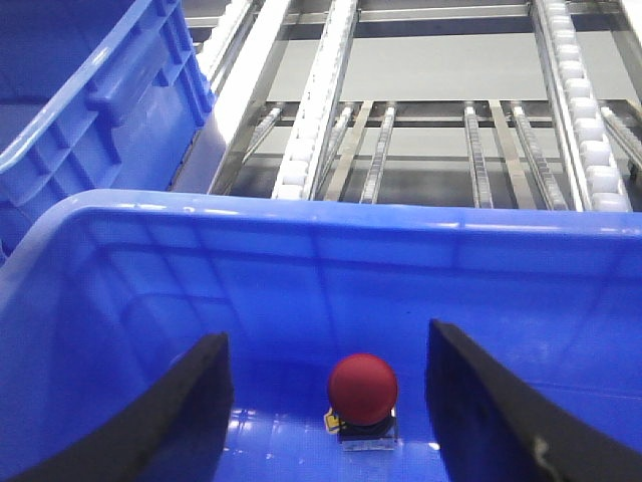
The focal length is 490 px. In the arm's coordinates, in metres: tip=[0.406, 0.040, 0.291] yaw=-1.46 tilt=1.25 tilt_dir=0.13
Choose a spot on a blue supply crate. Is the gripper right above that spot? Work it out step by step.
Blue supply crate: at (105, 95)
Going straight down, the gripper lands: below the picture
Gap right in the picture ≈ -0.166 m
Gap up in the picture ≈ 0.284 m
Picture right, in the arm's axes = (cos(yaw), sin(yaw)) = (cos(-1.46), sin(-1.46)) = (0.111, -0.994)
Picture up, in the arm's axes = (-sin(yaw), cos(yaw)) = (0.994, 0.111)
Move = gap right × picture right + gap up × picture up = -0.166 × (0.111, -0.994) + 0.284 × (0.994, 0.111) = (0.264, 0.197) m
Target = tip + move = (0.406, 0.040) + (0.264, 0.197) = (0.670, 0.237) m
Distance to move = √(0.264² + 0.197²) = 0.329 m
Lined up (within 0.02 m)? 0.329 ≥ 0.02, so no
